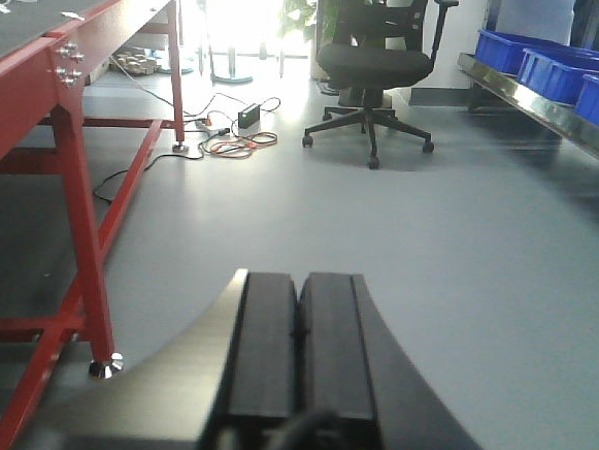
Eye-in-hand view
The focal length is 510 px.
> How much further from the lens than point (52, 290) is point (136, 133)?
About 1.07 m
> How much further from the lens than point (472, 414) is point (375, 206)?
About 0.81 m
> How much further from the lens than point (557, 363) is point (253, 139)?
About 1.18 m
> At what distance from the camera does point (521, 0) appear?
About 2.78 m
